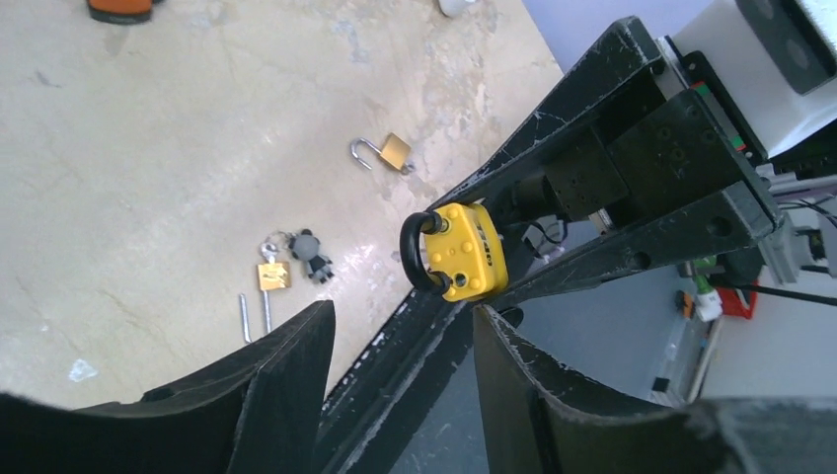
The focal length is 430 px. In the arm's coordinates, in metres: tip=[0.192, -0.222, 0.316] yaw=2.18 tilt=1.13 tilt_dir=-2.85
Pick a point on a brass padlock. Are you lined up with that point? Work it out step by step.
Brass padlock: at (393, 153)
Where the gripper would land if lowered straight down: (232, 316)
Gap right in the image ≈ 0.161 m
Gap up in the image ≈ 0.195 m
Image right, in the arm's axes = (cos(yaw), sin(yaw)) = (cos(2.18), sin(2.18)) = (-0.572, 0.820)
Image up, in the arm's axes = (-sin(yaw), cos(yaw)) = (-0.820, -0.572)
Move = gap right · image right + gap up · image up = 0.161 · (-0.572, 0.820) + 0.195 · (-0.820, -0.572) = (-0.252, 0.020) m
Goal = tip + move = (0.192, -0.222) + (-0.252, 0.020) = (-0.060, -0.202) m
Length of the move = √((-0.252)² + 0.020²) = 0.253 m
Lined up (within 0.02 m)? 0.253 ≥ 0.02, so no
